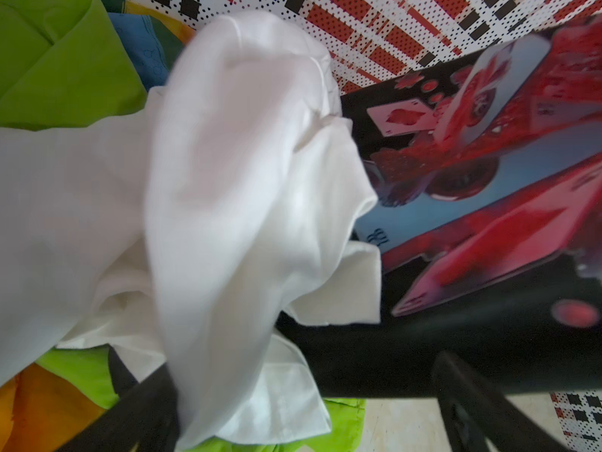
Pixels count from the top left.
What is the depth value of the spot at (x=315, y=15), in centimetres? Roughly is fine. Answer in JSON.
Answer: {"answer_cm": 33}
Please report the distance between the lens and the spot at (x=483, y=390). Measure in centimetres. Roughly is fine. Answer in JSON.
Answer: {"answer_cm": 7}
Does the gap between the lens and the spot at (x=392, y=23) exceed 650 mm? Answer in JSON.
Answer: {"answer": false}
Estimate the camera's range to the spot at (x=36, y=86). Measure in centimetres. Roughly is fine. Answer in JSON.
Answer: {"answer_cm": 20}
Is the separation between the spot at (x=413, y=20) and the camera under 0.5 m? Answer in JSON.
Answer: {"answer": true}
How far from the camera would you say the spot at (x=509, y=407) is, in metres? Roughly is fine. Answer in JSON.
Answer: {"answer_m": 0.06}
